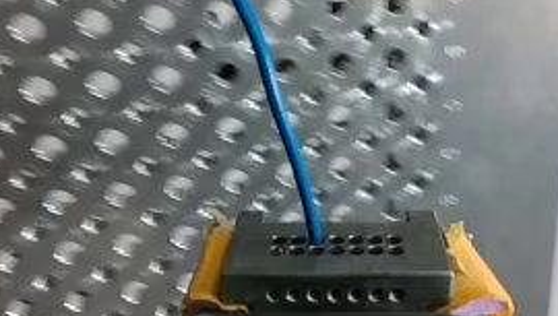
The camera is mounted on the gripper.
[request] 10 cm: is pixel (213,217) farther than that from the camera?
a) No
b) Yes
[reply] b
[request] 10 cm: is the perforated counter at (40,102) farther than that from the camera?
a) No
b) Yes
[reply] b
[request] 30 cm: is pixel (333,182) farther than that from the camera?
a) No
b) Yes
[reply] a
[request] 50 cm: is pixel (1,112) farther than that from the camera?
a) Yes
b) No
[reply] b
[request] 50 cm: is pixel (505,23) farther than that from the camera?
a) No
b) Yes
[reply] a
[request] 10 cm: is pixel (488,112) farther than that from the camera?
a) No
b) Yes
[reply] b
